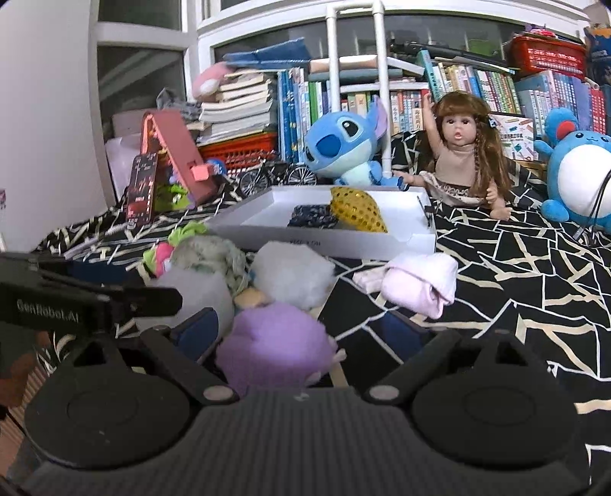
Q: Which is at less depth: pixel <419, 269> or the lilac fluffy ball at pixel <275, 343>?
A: the lilac fluffy ball at pixel <275, 343>
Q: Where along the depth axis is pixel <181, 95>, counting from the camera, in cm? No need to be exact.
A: 83 centimetres
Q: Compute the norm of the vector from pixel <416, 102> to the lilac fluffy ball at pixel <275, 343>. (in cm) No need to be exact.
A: 59 centimetres
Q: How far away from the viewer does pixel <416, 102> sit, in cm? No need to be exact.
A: 54 centimetres
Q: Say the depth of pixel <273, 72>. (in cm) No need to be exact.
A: 60 centimetres
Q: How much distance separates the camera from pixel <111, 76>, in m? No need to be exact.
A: 0.56 metres
